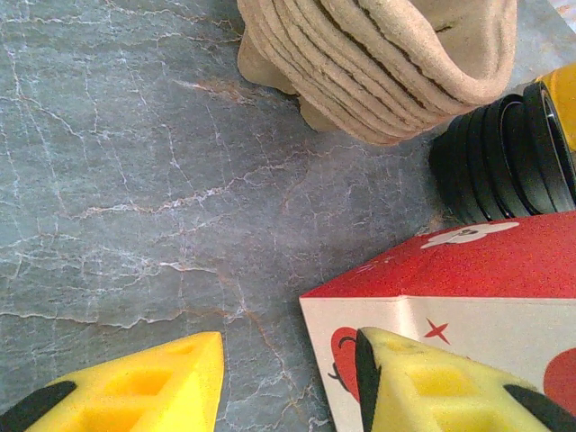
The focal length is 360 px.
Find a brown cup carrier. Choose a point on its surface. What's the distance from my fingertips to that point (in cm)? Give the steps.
Where the fingertips would meet: at (288, 347), depth ≈ 9.4 cm
Brown cup carrier: at (381, 71), depth ≈ 11.8 cm
Ahead = object depth - fingertip depth = 11.8 - 9.4 = 2.4 cm
Right of the fingertips ≈ 3.2 cm
Down from the fingertips ≈ -8.3 cm
Total distance = √(ahead² + right² + down²) = √(2.4² + 3.2² + (-8.3)²) = 9.2 cm
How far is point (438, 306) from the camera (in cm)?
11.2
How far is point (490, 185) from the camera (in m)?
0.21
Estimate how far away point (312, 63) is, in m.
0.12
